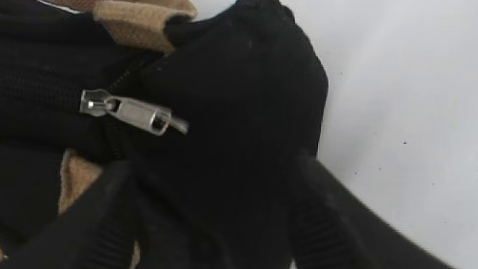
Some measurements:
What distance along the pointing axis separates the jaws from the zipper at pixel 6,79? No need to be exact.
About 0.05 meters.
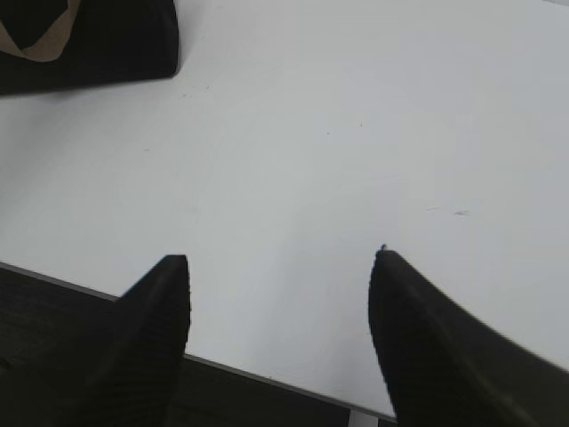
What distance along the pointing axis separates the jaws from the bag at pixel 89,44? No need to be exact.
About 0.33 meters.
